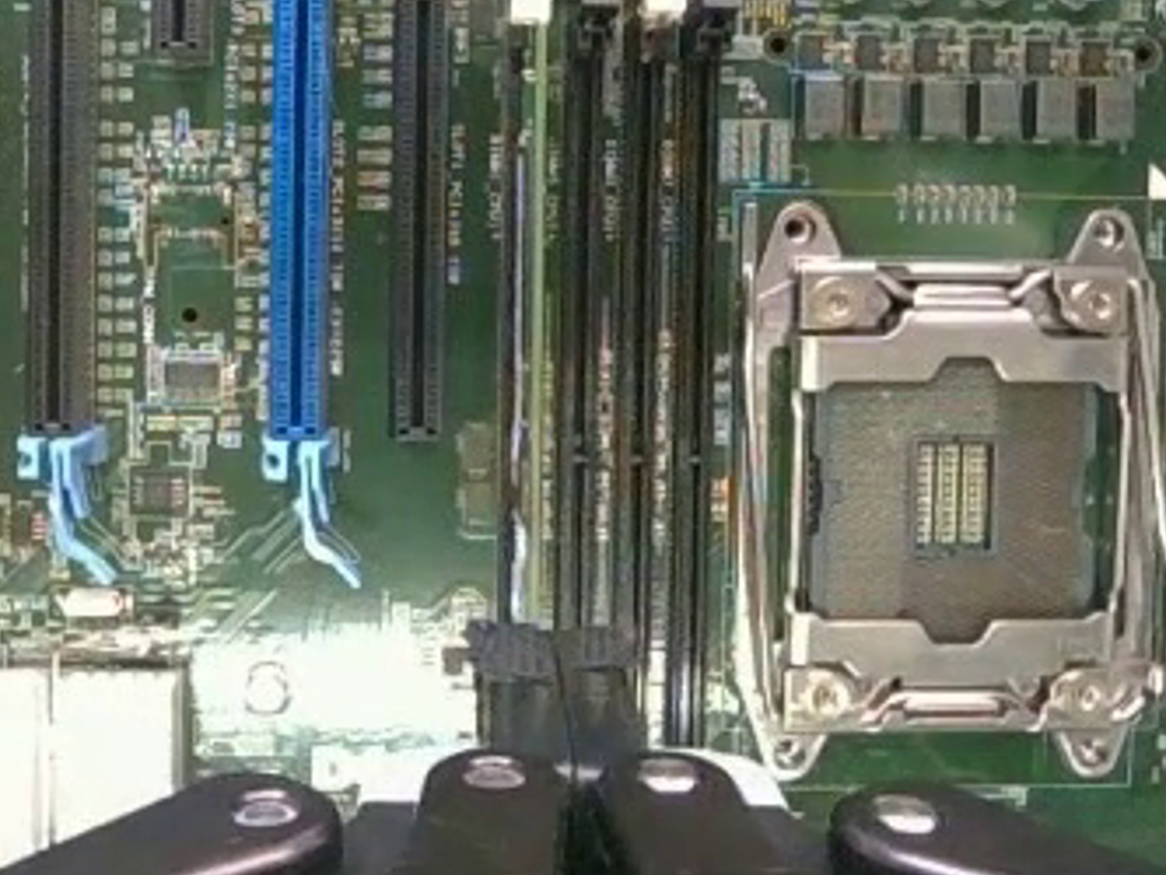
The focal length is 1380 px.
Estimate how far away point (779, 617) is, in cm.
24.4
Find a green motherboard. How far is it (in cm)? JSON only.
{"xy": [218, 432], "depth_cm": 24.2}
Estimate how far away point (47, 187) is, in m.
0.234
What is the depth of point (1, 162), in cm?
23.9
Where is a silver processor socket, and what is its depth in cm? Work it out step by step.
Pixel: (954, 474)
Endpoints: (961, 260), (961, 729)
Apparent size = 729 - 260 = 469 px
Real size ≈ 8.3 cm
Distance = focal length × real size / apparent size = 1380 × 8.3 / 469 = 24.4 cm
